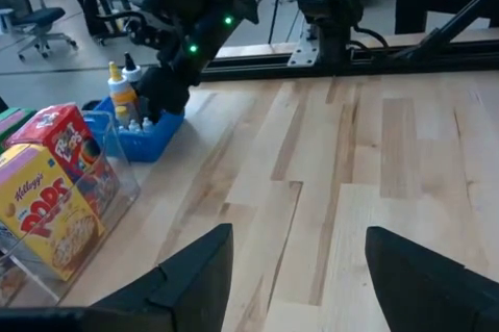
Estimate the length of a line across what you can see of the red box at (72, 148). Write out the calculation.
Real size ≈ 12.1 cm
Opposite edges: (31, 118), (118, 183)
Apparent size = √((118 - 31)² + (183 - 118)²) = 109 px
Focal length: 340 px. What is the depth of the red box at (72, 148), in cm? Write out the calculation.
Distance = focal length × real size / apparent size = 340 × 12.1 / 109 = 37.7 cm
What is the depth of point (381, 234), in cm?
9.8
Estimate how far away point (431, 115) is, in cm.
46.4
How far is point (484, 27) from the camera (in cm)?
65.4
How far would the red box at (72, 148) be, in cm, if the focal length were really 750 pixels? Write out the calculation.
Distance = focal length × real size / apparent size = 750 × 12.1 / 109 = 83.3 cm
